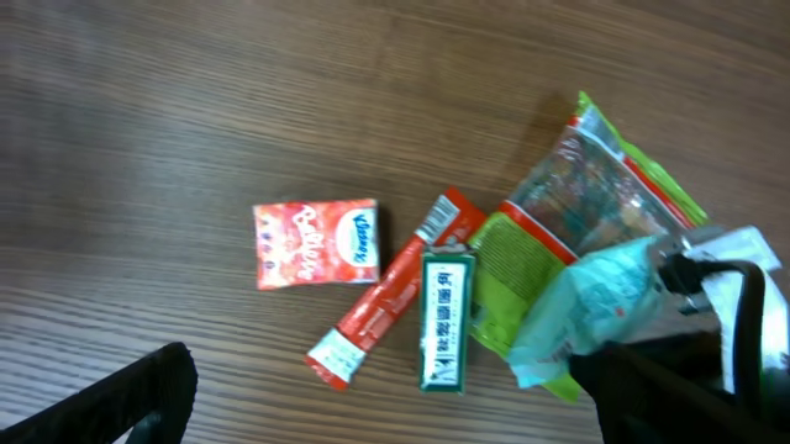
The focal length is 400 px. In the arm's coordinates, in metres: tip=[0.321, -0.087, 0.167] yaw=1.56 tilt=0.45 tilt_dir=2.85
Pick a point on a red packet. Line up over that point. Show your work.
Red packet: at (316, 244)
Going straight down, the gripper lands at: (361, 271)
Gap right in the picture ~ -0.026 m
Gap up in the picture ~ 0.017 m
Picture right, in the arm's axes = (cos(yaw), sin(yaw)) = (cos(1.56), sin(1.56)) = (0.011, 1.000)
Picture up, in the arm's axes = (-sin(yaw), cos(yaw)) = (-1.000, 0.011)
Move = gap right * picture right + gap up * picture up = -0.026 * (0.011, 1.000) + 0.017 * (-1.000, 0.011) = (-0.017, -0.026) m
Goal = tip + move = (0.321, -0.087) + (-0.017, -0.026) = (0.304, -0.113) m
Length of the move = sqrt((-0.017)**2 + (-0.026)**2) = 0.031 m
Lined up before the move (within 0.02 m)? 0.031 >= 0.02, so no
